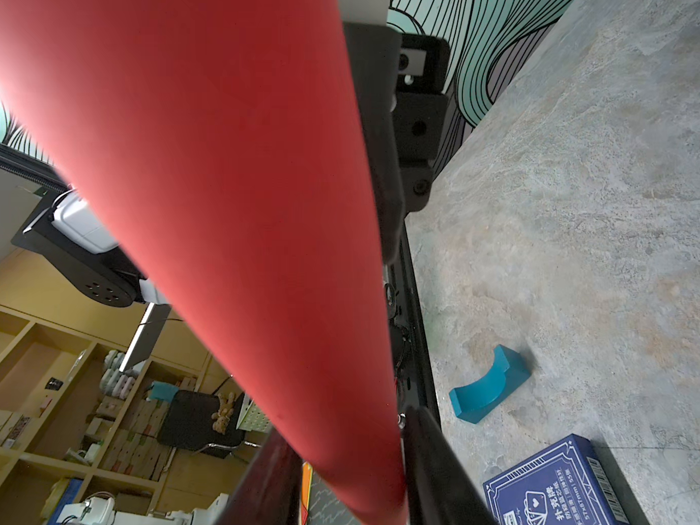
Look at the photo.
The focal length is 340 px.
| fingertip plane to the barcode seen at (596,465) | 76 mm |
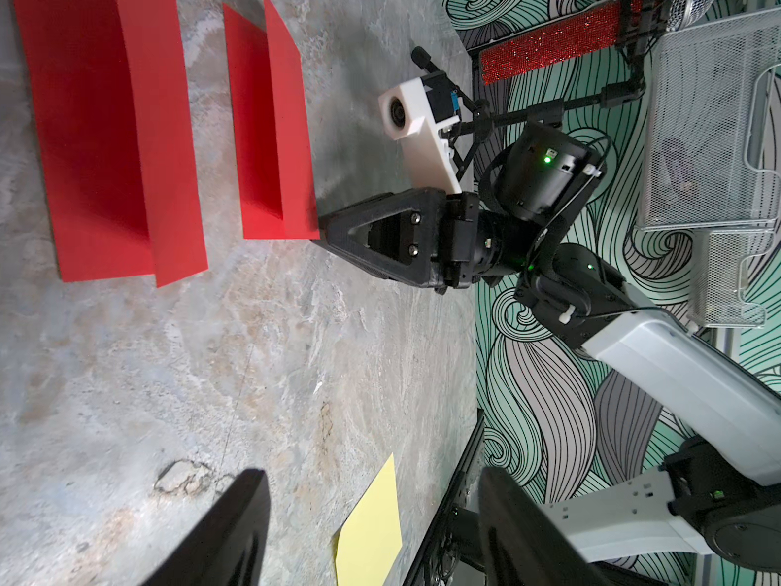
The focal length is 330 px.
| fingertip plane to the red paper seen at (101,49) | 101 mm |
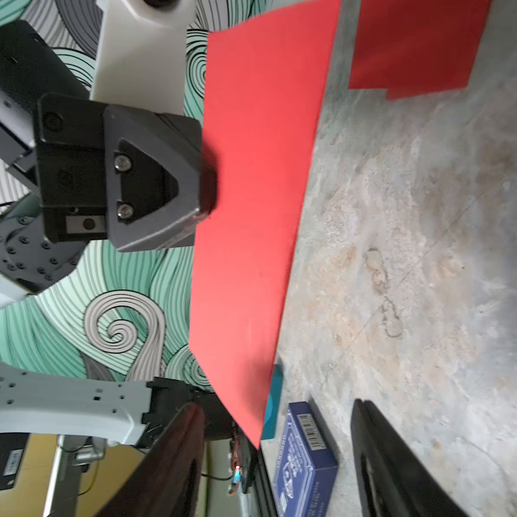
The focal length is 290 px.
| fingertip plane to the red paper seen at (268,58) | 30 mm |
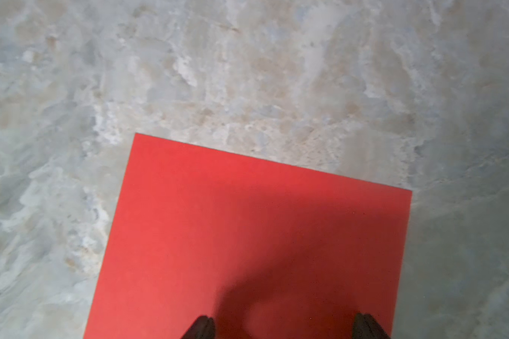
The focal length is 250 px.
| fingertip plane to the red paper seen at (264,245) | 21 mm |
